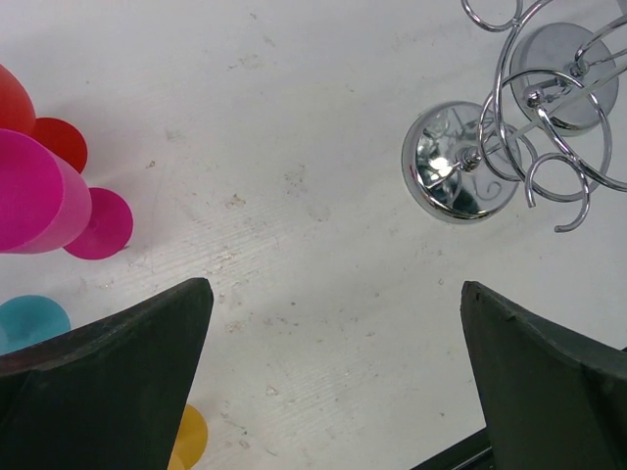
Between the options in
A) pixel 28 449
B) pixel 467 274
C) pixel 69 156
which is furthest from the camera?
pixel 467 274

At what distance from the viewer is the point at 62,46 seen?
46.7cm

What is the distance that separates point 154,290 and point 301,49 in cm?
31.4

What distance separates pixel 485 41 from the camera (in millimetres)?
522

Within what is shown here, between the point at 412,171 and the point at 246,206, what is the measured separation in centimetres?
19.2

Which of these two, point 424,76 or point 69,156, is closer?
point 69,156

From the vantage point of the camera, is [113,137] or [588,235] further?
[588,235]

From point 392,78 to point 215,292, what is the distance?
321 mm

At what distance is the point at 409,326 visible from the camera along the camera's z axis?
47.5 cm

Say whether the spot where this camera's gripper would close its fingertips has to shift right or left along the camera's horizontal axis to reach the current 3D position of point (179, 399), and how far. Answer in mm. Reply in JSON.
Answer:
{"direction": "left", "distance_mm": 46}

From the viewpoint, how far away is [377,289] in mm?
476

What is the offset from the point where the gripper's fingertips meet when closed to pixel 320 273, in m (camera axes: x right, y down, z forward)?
(0.001, 0.024, 0.322)

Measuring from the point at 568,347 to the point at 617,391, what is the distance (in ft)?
0.080

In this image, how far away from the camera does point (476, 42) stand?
521mm

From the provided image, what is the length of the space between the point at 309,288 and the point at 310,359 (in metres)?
0.077

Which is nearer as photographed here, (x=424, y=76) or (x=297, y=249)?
(x=297, y=249)

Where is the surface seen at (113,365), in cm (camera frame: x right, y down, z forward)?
(-4.2, 2.7, 9.2)

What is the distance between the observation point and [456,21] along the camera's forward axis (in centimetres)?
52.1

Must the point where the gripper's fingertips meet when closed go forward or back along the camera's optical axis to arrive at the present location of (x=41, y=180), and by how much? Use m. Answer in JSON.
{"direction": "forward", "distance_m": 0.148}

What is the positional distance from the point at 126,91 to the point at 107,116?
33mm

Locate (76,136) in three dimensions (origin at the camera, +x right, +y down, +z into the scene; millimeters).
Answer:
(-243, -102, 458)

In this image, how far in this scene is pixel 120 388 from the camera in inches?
3.75

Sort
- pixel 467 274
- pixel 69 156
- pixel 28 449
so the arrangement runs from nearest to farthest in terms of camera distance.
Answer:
pixel 28 449, pixel 69 156, pixel 467 274

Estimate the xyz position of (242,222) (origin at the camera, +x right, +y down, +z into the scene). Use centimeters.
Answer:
(-7.6, -1.3, 46.8)

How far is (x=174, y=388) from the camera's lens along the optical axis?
0.122 meters

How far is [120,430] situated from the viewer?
0.095 m

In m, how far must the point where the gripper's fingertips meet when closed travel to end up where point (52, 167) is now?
0.241
